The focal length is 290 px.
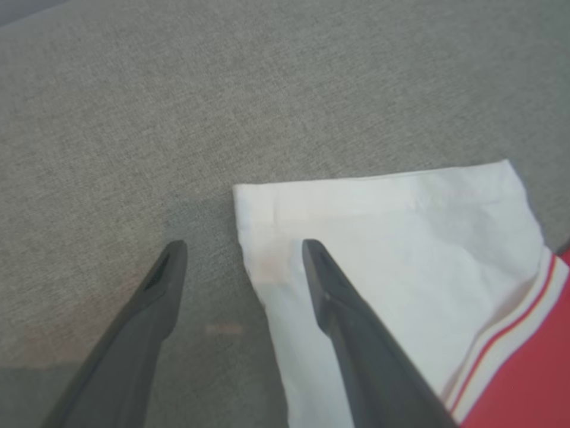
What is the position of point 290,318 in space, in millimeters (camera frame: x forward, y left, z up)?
(119, -2, -43)

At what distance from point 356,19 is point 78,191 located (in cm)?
18.2

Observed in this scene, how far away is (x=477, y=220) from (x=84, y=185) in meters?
0.19

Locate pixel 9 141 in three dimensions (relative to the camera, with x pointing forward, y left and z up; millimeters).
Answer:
(111, 119, 32)

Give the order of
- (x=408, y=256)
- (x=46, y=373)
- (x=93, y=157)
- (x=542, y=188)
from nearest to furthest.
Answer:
(x=46, y=373) → (x=93, y=157) → (x=408, y=256) → (x=542, y=188)

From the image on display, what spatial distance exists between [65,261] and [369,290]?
5.13 inches

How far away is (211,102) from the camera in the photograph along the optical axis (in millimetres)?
141

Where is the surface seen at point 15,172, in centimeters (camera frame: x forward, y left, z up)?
(10.9, 11.3, 1.8)

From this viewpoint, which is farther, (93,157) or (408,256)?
(408,256)

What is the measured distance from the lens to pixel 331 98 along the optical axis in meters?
0.16

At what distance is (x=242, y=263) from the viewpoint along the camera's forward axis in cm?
12.6

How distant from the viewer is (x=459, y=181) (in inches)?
6.35

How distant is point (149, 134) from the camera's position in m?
0.13

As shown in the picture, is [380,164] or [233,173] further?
[380,164]

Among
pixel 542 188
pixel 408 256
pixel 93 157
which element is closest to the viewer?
pixel 93 157

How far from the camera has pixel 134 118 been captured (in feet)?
0.42

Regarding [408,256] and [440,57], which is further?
[440,57]

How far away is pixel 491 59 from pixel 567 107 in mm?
70

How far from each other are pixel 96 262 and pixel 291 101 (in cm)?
11.9

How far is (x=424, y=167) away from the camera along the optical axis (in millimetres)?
165

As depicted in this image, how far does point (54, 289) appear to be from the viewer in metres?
0.10

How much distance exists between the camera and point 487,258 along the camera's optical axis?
152 mm

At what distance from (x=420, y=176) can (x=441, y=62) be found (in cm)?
8.5
